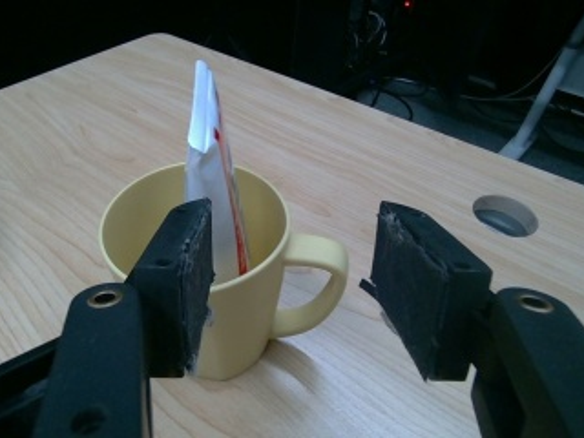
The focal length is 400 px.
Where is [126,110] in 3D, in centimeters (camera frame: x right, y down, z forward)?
(-18.8, -12.3, 43.7)

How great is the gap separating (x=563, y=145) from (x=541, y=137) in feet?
0.252

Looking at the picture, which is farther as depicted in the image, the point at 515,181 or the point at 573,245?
the point at 515,181

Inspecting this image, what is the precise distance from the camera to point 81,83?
480mm

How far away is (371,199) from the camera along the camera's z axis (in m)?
0.346

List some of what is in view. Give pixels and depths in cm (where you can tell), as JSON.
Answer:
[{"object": "packet", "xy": [208, 183], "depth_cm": 13.5}, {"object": "mug handle", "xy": [314, 278]}]

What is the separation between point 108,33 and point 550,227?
1146 mm

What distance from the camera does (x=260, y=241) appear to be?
0.726ft

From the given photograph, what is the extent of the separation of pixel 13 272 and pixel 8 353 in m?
0.067

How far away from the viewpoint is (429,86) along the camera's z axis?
6.091 ft

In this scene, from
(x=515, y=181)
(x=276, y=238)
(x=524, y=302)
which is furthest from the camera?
(x=515, y=181)

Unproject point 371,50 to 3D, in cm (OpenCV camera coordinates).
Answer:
(33.4, -71.9, 171.3)

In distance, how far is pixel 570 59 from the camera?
1285 millimetres

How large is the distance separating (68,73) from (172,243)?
532mm

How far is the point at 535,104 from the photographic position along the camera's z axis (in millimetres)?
1405

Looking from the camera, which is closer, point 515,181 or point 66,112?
point 515,181

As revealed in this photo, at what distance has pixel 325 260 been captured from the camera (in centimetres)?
18.1

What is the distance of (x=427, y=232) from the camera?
0.286ft
